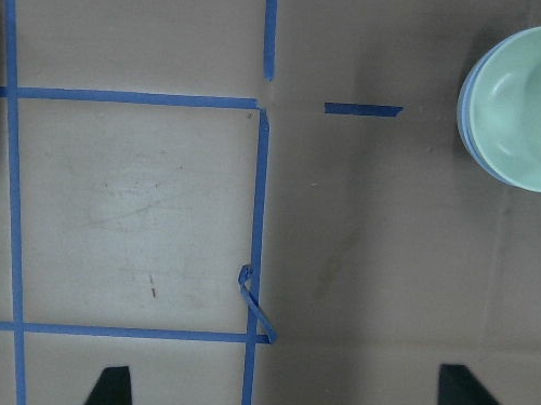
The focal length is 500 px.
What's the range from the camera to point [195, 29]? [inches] 17.9 in
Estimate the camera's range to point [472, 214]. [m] 0.501 m
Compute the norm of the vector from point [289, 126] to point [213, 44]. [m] 0.104 m
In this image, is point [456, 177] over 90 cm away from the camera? No
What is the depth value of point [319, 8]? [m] 0.455 m
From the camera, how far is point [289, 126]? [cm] 47.6 cm
